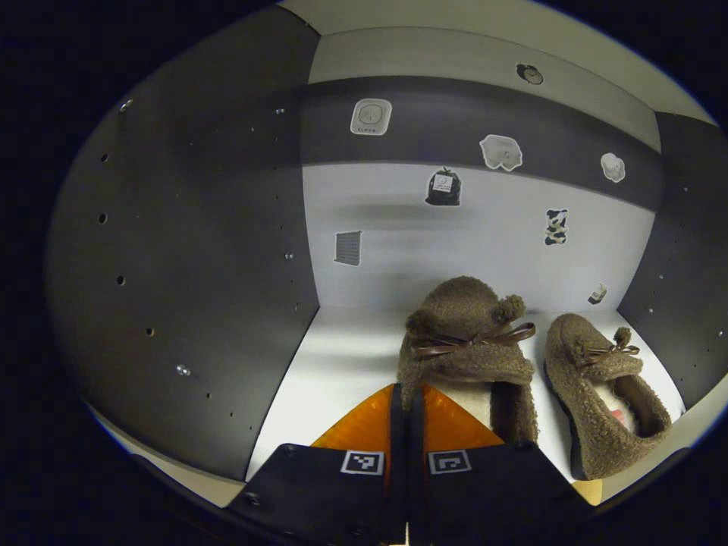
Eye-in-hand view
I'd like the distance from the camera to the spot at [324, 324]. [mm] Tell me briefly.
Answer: In camera coordinates, the spot at [324, 324] has a depth of 309 mm.
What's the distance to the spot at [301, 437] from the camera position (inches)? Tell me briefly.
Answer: The z-distance from the camera to the spot at [301, 437] is 6.2 in.
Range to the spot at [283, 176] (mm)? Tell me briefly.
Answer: The camera sees the spot at [283, 176] at a depth of 209 mm.
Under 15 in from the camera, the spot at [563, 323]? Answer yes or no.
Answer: Yes
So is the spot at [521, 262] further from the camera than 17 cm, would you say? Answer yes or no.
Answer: Yes
